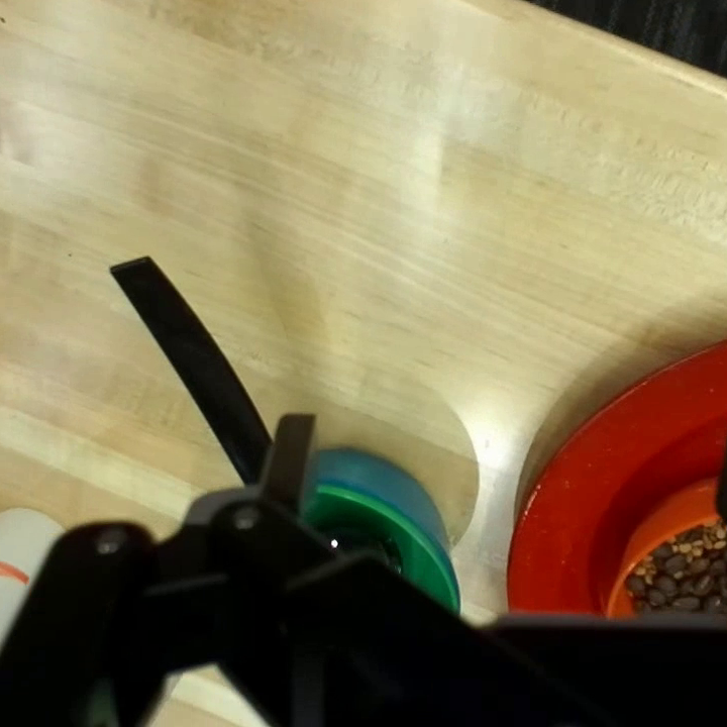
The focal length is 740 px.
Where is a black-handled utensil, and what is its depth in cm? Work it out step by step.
Location: (192, 365)
Endpoints: (179, 377), (221, 350)
Span in pixels = √((221 - 179)² + (377 - 350)²) = 50 px
Physical span ≈ 1.8 cm
Depth = focal length × physical span / span in pixels = 740 × 1.8 / 50 = 26.6 cm
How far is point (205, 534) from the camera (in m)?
0.112
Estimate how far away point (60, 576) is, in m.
0.098
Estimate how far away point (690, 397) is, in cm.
29.3
